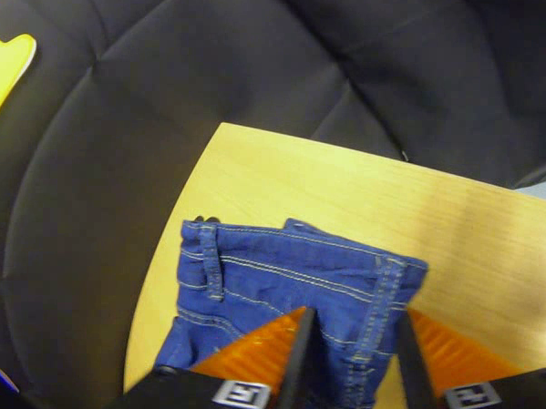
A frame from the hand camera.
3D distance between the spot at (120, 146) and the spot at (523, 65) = 21.6 inches
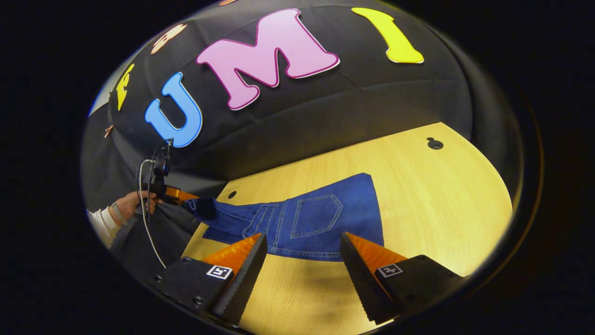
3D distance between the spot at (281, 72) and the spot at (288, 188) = 15.6 inches
